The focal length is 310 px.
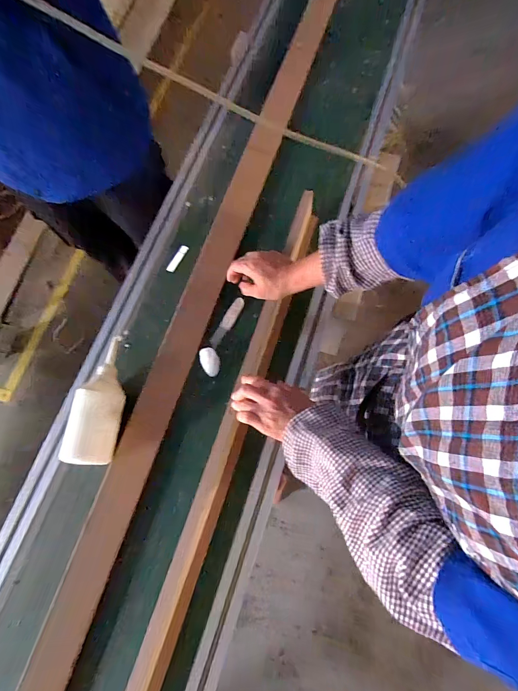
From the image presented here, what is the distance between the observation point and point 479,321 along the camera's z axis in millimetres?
200

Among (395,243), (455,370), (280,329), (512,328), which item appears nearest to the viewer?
(512,328)

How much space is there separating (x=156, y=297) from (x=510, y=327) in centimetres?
63.3

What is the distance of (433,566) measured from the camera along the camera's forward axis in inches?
9.57

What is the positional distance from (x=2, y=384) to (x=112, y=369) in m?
1.363

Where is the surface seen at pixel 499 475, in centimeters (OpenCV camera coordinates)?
(13.2, 7.2, 16.0)

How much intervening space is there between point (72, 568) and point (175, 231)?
650 millimetres

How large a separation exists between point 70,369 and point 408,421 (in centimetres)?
169.3

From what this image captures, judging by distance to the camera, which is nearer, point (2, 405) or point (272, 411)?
point (272, 411)

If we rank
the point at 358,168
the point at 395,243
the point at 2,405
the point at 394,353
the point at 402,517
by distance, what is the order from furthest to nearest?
1. the point at 2,405
2. the point at 358,168
3. the point at 394,353
4. the point at 395,243
5. the point at 402,517

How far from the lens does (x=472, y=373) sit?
18.9 cm

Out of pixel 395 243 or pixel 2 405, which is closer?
pixel 395 243

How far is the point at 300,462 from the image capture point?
0.382 meters

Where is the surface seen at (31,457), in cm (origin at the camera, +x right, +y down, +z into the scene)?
(-114.0, 57.0, 150.1)

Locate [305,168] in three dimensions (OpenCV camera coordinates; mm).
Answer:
(95, -353, 657)

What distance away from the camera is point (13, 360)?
148.9 cm

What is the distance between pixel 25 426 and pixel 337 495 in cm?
170.9

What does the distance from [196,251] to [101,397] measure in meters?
0.397

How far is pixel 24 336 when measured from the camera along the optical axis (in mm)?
1525

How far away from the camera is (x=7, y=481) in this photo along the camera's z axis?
1.432 m

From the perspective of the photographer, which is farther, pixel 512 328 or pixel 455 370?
pixel 455 370

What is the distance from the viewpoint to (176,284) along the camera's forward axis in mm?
716

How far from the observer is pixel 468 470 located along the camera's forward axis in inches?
6.98
